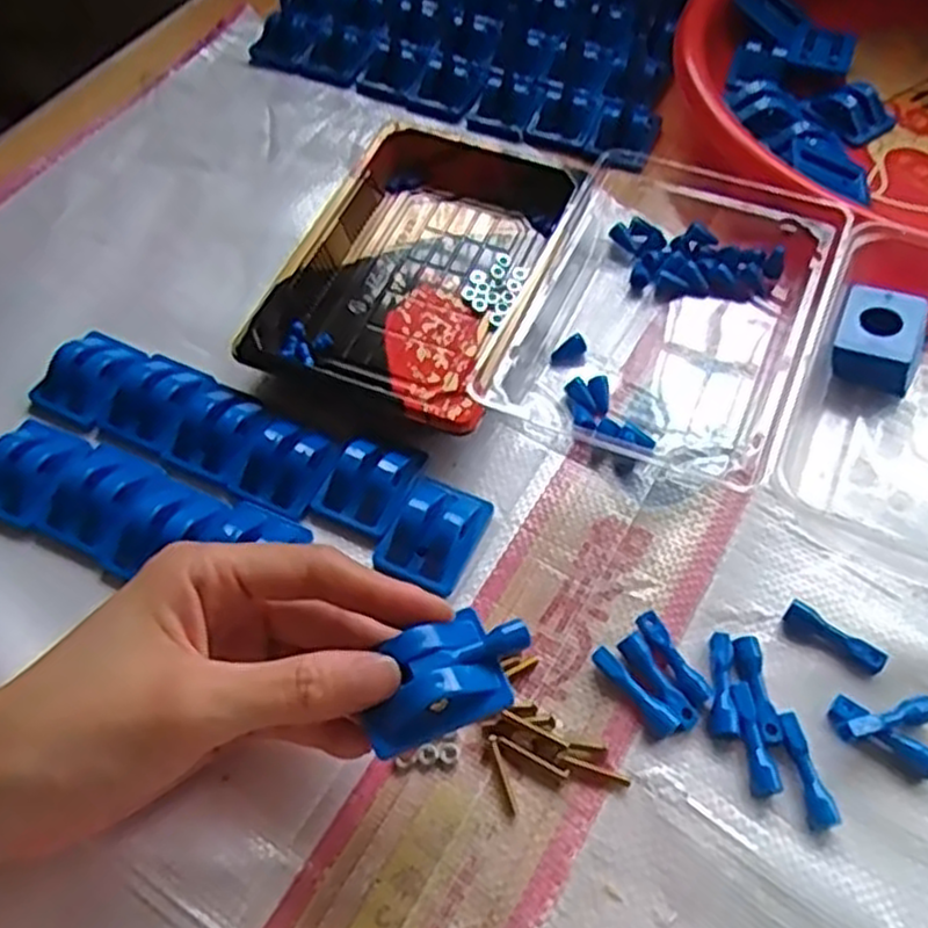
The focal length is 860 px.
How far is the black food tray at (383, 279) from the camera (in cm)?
39.7
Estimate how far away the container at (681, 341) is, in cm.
39.2
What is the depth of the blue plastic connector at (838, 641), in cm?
31.4
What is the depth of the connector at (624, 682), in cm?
30.3
